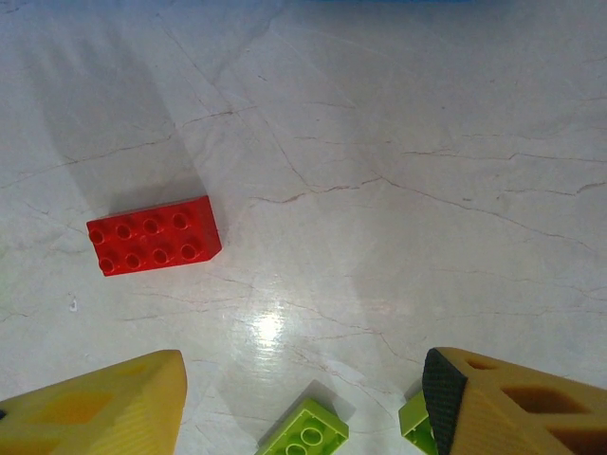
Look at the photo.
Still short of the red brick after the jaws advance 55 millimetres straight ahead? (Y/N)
Y.
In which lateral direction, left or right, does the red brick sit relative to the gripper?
Left.
